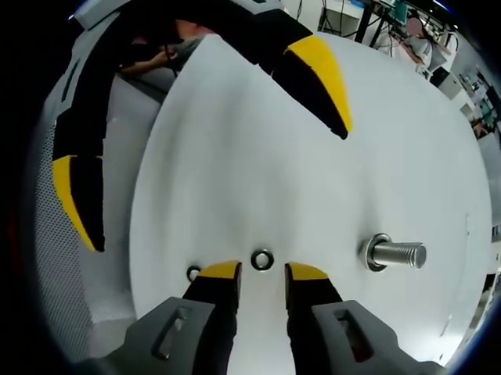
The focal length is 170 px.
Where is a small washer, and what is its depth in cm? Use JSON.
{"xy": [261, 258], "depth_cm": 13.0}
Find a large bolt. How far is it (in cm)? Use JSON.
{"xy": [380, 253], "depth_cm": 10.0}
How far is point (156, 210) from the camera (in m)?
0.144
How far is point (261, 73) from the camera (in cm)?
18.5
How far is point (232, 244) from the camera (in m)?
0.133
